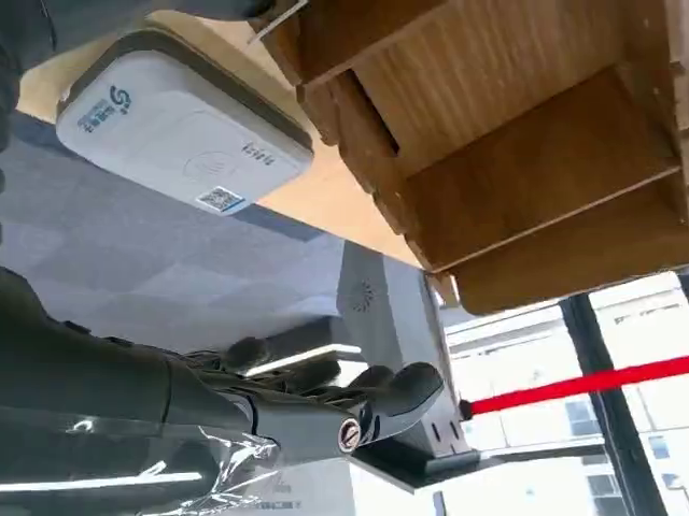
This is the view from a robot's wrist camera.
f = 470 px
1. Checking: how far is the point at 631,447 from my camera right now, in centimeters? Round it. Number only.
291
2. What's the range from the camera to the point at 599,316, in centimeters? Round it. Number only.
343
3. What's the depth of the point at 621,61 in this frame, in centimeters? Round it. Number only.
19
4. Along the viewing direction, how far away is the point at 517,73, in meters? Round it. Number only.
0.19
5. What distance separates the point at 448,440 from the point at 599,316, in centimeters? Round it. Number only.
264
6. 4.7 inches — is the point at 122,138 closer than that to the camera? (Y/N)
N
